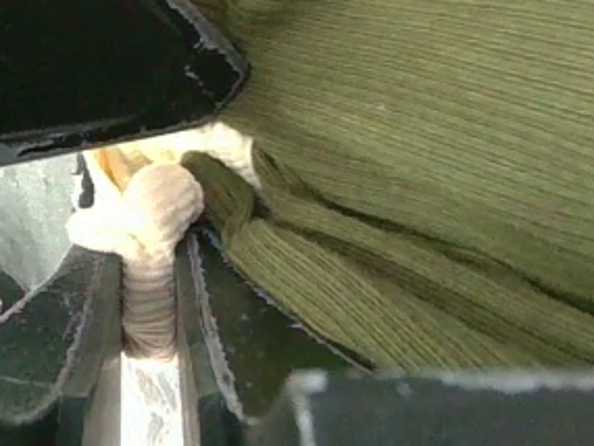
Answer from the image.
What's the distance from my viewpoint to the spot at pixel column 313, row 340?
Roughly 9.2 cm from the viewpoint.

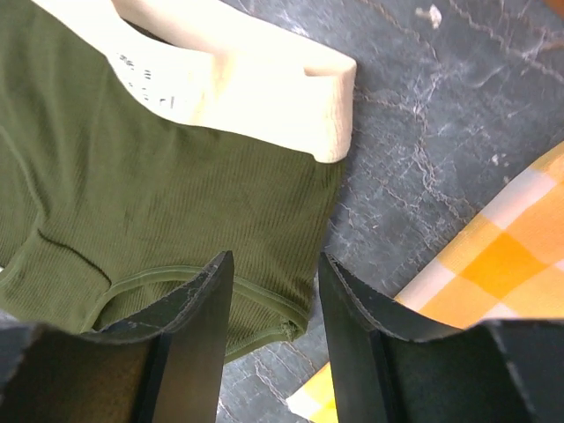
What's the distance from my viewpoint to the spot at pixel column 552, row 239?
Roughly 13.4 cm from the viewpoint.

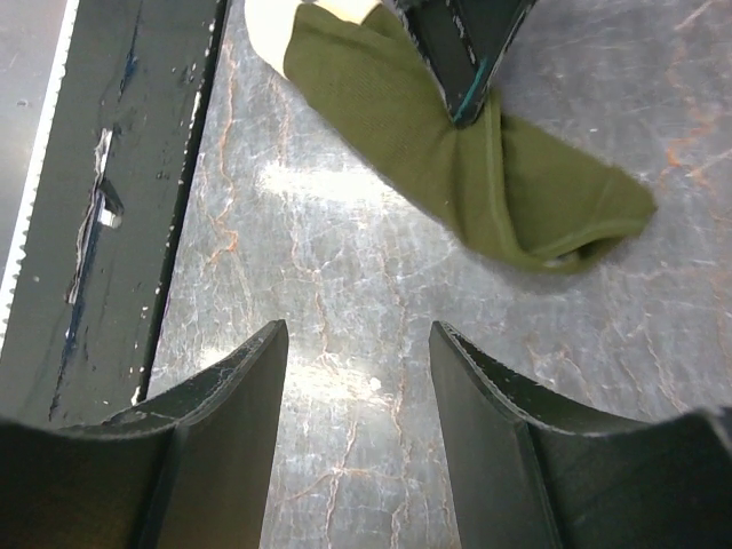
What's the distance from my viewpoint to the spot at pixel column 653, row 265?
Roughly 24.9 cm from the viewpoint.

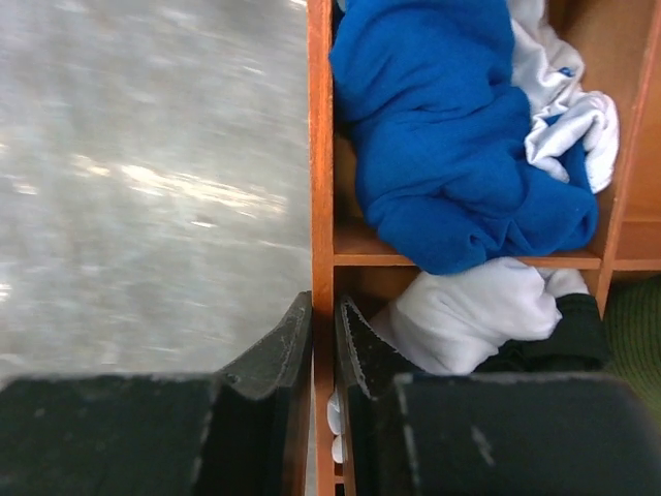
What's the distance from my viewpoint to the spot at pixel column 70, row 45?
Roughly 14.9 cm from the viewpoint.

